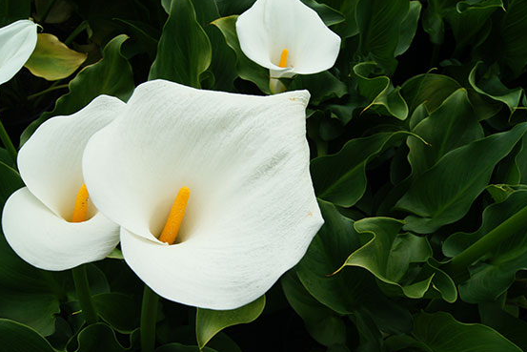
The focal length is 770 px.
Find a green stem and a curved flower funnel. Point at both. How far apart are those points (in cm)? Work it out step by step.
Green stem: pixel (84, 294), depth ~ 48.4 cm
Curved flower funnel: pixel (212, 187), depth ~ 41.1 cm
Difference across the image ~ 10.8 cm
Depth difference = 48.4 - 41.1 = 7.3 cm
Straight-line distance = sqrt(difference across the image**2 + depth difference**2) = sqrt(10.8**2 + 7.3**2) = 13.0 cm
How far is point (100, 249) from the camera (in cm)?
38.7
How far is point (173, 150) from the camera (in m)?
0.410
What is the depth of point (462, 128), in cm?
62.7
